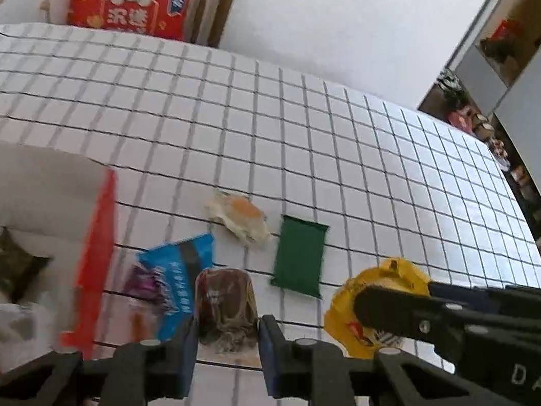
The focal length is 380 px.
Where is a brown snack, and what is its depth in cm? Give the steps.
Pixel: (225, 312)
Edge pixels: (223, 267), (230, 352)
Span in the image = √((230 - 223)² + (352 - 267)²) = 85 px
Actual span ≈ 3.5 cm
Depth = focal length · actual span / span in the image = 380 · 3.5 / 85 = 15.6 cm
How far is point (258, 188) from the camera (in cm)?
41.9
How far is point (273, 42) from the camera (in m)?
1.141
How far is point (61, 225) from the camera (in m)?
0.311
